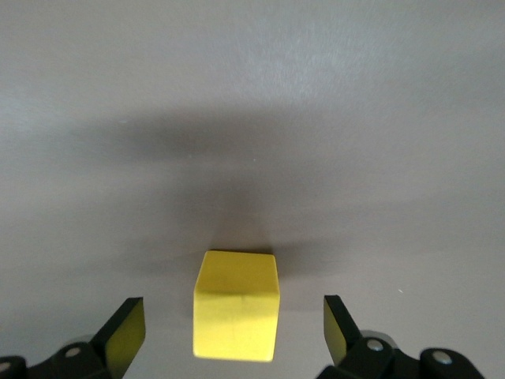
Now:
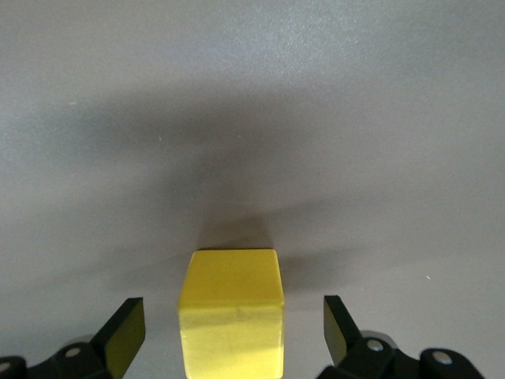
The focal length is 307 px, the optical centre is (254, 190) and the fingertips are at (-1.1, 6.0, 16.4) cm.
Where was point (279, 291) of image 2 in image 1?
[277, 287]
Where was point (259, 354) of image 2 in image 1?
[256, 338]
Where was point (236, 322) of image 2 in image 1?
[239, 309]
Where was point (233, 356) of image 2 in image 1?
[235, 338]
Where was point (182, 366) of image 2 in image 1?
[190, 344]
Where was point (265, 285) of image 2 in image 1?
[266, 282]
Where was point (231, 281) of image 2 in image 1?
[238, 277]
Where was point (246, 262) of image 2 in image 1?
[251, 263]
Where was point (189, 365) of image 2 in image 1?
[197, 343]
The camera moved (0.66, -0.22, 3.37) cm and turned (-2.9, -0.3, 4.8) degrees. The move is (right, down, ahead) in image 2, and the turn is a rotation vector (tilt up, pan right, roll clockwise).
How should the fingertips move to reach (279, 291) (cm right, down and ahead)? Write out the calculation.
Match in image 1: (277, 287)
Lens distortion: small
Corrected for the turn = (277, 287) rotated by (2.9, 0.3, -4.8) degrees = (286, 268)
Shift in y = 268 - 291 = -23 px
Pixels from centre = 268 - 190 = 78 px
Depth = (focal length · move down - pixels from centre · move ahead) / shift = (307 · (-0.22) - 78 · 3.37) / (-23) = (-67.54 - 262.86) / (-23) = -330.4 / (-23) = 14.4 cm
Right of the camera = (x - centre x) · depth / focal length = (279 - 254) · 14.4 / 307 = 1.2 cm
Down from the camera = (y - centre y) · depth / focal length = (291 - 190) · 14.4 / 307 = 4.7 cm
From the fingertips = (right, down, depth) - fingertips = (1.2, 4.7, 14.4) - (-1.1, 6.0, 16.4) = (2.3, -1.3, -2.0) cm
Between the fingers? maybe
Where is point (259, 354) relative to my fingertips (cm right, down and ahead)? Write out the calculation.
Match in image 1: (256, 338)
Lens distortion: small
Corrected for the turn = (256, 338) rotated by (2.9, 0.3, -4.8) degrees = (269, 319)
Shift in y = 319 - 354 = -35 px
Pixels from centre = 319 - 190 = 129 px
Depth = (focal length · move down - pixels from centre · move ahead) / shift = (307 · (-0.22) - 129 · 3.37) / (-35) = (-67.54 - 434.73) / (-35) = -502.27 / (-35) = 14.4 cm
Right of the camera = (x - centre x) · depth / focal length = (259 - 254) · 14.4 / 307 = 0.2 cm
Down from the camera = (y - centre y) · depth / focal length = (354 - 190) · 14.4 / 307 = 7.7 cm
From the fingertips = (right, down, depth) - fingertips = (0.2, 7.7, 14.4) - (-1.1, 6.0, 16.4) = (1.3, 1.7, -2.0) cm
Between the fingers? maybe
